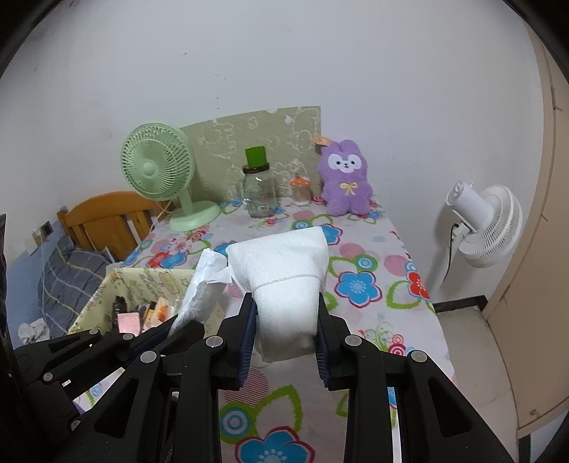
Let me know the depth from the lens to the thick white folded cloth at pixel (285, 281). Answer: It's about 10.4 cm away.
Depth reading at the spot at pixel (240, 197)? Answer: Roughly 73.0 cm.
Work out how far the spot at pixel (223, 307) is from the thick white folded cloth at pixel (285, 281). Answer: roughly 27.7 cm
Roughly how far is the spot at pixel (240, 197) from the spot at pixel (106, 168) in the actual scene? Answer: My estimate is 64.5 cm.
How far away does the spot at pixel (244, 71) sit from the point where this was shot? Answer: The camera is 48.6 cm from the spot at pixel (244, 71).
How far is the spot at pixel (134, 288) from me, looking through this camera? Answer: Roughly 31.6 cm from the viewpoint.
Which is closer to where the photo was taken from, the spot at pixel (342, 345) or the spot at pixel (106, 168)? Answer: The spot at pixel (342, 345), it seems.
